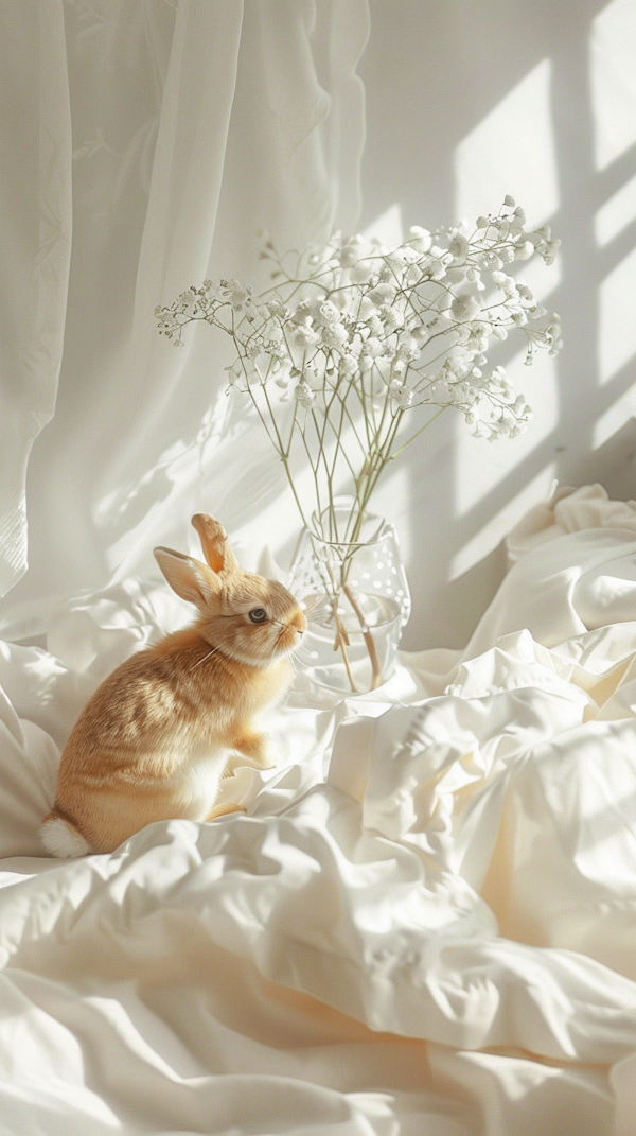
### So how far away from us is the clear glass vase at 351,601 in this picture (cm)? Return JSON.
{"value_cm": 103.7}

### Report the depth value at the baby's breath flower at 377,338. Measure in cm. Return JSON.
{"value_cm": 93.9}

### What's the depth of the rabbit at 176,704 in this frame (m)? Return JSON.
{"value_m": 0.928}

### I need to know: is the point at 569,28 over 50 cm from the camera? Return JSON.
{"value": true}

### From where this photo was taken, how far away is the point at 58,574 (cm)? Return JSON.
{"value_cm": 110.4}

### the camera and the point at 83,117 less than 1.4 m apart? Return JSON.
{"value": true}

